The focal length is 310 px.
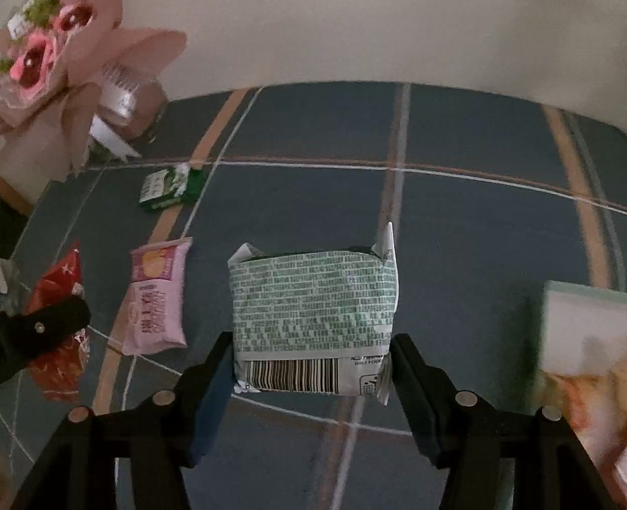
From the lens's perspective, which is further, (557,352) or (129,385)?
(129,385)

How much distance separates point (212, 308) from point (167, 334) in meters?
0.047

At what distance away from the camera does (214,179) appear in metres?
0.326

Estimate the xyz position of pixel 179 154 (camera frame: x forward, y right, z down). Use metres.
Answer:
(0.364, -0.176, -0.133)

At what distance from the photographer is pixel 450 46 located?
0.287 m

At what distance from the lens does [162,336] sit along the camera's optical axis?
0.223 m

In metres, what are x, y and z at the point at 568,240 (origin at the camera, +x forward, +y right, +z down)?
(0.215, 0.236, -0.013)

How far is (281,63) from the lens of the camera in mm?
364

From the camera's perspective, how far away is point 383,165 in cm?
29.0

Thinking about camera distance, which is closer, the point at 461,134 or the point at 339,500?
the point at 339,500

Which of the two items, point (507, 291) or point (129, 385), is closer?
point (507, 291)

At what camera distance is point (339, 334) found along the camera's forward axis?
0.099m

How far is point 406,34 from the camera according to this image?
11.43 inches

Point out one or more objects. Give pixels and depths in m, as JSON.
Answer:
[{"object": "white-and-green printed packet", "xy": [314, 319], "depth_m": 0.102}]

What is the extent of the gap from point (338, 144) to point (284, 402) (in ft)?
0.829

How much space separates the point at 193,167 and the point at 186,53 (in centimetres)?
20.0

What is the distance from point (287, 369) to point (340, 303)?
29 mm

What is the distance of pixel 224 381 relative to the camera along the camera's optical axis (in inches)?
3.63
